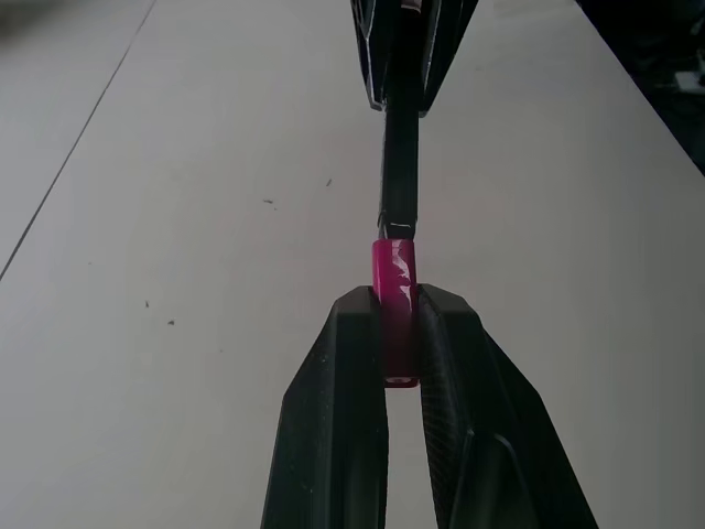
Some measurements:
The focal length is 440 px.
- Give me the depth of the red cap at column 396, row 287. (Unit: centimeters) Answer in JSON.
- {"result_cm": 9.6}
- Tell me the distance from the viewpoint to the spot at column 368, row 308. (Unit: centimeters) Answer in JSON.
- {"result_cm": 8.1}
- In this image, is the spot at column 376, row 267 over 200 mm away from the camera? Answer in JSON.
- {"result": false}
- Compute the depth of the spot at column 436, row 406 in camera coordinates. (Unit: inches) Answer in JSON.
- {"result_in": 2.9}
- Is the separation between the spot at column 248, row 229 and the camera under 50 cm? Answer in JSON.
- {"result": true}
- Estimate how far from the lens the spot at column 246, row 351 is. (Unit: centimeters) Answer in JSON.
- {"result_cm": 18.4}
